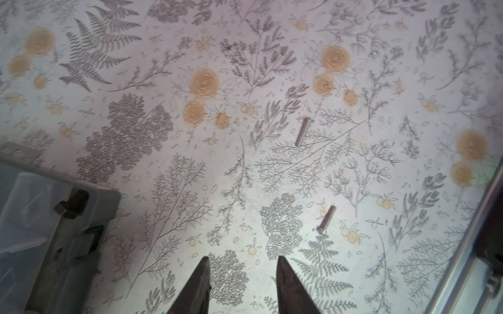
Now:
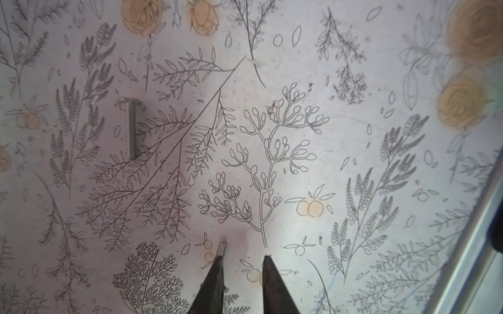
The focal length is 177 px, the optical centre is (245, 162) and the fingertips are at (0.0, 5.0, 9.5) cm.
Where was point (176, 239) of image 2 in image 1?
[307, 197]
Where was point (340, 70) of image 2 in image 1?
[408, 141]
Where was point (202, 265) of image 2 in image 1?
[317, 217]
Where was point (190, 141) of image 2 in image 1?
[329, 148]
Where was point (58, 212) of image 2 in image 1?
[243, 160]
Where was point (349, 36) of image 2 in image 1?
[413, 129]
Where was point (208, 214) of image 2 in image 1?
[328, 188]
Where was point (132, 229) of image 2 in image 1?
[283, 183]
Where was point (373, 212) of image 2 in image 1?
[416, 216]
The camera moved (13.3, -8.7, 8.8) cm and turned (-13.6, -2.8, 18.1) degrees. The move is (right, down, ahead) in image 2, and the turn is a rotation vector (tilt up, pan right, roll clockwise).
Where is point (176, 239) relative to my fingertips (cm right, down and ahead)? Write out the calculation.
Match in image 1: (307, 197)
Lens distortion: small
Without the rotation = (307, 197) rotated by (13.6, 2.8, -18.1) degrees = (318, 133)
Parallax in x = 318 − 176 = 142 px
Pixels from centre = 318 − 245 = 73 px
Depth = (focal length × move right − pixels from centre × move ahead) ÷ parallax = (177 × 13.3 − 73 × 8.8) ÷ 142 = (2354.1 − 642.4) ÷ 142 = 1711.7 ÷ 142 = 12.1 cm
Right of the camera ≈ -4.7 cm
Down from the camera ≈ 4.9 cm
From the fingertips = (right, down, depth) − fingertips = (-4.7, 4.9, 12.1) − (0.0, 5.0, 9.5) = (-4.7, -0.1, 2.6) cm
Is that point where the fingertips would close? no
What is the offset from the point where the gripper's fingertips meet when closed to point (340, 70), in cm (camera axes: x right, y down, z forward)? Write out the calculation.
Match in image 1: (408, 141)
Lens distortion: small
Without the rotation = (408, 141) rotated by (13.6, 2.8, -18.1) degrees = (418, 34)
Parallax in x = 418 − 340 = 78 px
Pixels from centre = 418 − 245 = 173 px
Depth = (focal length × move right − pixels from centre × move ahead) ÷ parallax = (177 × 13.3 − 173 × 8.8) ÷ 78 = (2354.1 − 1522.4) ÷ 78 = 831.7 ÷ 78 = 10.7 cm
Right of the camera ≈ 5.8 cm
Down from the camera ≈ -5.2 cm
From the fingertips = (right, down, depth) − fingertips = (5.8, -5.2, 10.7) − (0.0, 5.0, 9.5) = (5.8, -10.2, 1.2) cm
Is that point where the fingertips would close? no
